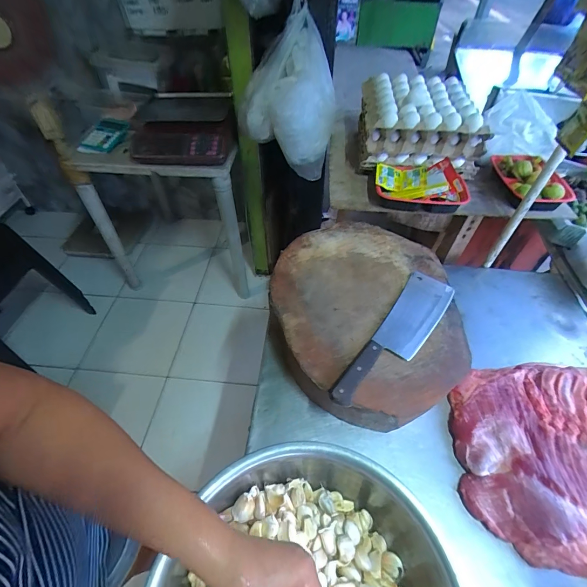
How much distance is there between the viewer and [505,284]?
85.3 centimetres

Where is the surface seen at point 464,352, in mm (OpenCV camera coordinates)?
(323, 112, 633)

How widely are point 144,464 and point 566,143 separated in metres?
0.831

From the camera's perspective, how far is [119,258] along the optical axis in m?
1.638

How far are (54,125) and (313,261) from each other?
149.9cm

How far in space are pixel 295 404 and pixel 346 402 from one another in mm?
138

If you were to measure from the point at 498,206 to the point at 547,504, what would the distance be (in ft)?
2.118

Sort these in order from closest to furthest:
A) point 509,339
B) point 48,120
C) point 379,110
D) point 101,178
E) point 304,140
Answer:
point 509,339, point 379,110, point 304,140, point 48,120, point 101,178

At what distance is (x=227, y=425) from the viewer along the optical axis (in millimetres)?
1259

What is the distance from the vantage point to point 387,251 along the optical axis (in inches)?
30.91

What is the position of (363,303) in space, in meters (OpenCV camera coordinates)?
(0.145, 0.021, 0.698)

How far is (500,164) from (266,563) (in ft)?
3.347

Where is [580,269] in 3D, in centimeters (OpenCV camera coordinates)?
(71.5, -6.0, 83.5)

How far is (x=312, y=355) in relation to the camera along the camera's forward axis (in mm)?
623

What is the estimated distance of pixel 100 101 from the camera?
134.4 cm

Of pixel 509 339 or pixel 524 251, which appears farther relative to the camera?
pixel 524 251

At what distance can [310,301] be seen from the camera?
69.0cm

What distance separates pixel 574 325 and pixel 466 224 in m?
0.342

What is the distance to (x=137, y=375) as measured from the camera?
1403mm

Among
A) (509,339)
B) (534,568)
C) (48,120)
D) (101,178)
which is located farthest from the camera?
(101,178)

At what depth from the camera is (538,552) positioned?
0.497 metres

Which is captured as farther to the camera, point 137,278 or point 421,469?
point 137,278
